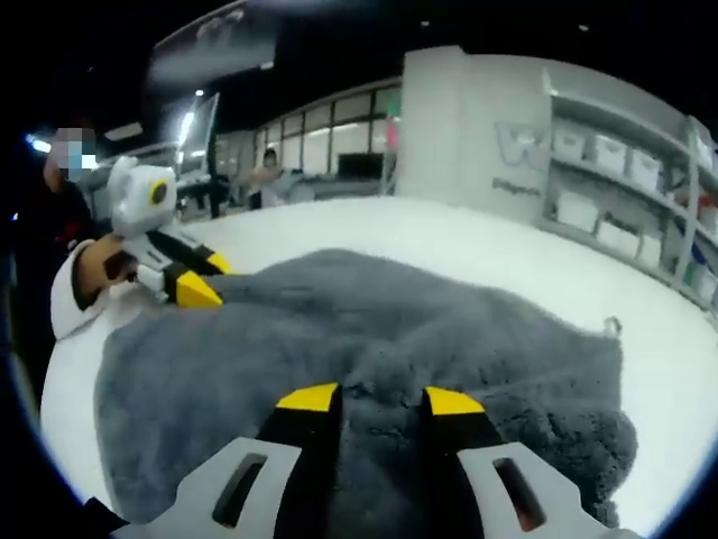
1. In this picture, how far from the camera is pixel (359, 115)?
Roughly 338.9 cm.
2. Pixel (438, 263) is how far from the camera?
Roughly 32.5 cm.
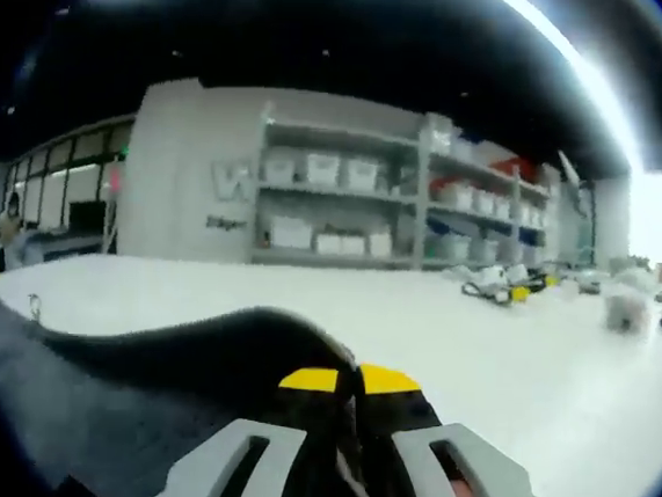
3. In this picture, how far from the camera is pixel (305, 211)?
Roughly 256.4 cm.
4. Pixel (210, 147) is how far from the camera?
Roughly 229.2 cm.
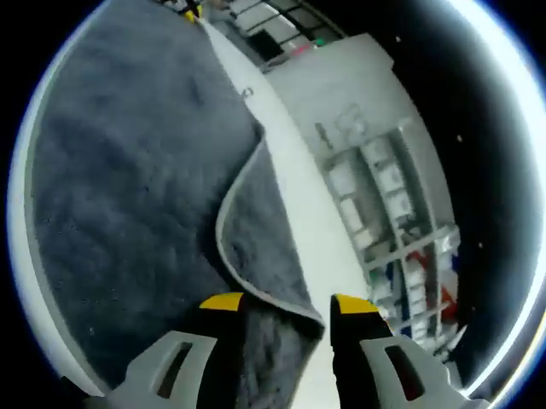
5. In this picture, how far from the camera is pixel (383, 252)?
Roughly 260.0 cm.
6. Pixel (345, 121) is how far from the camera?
Roughly 232.8 cm.
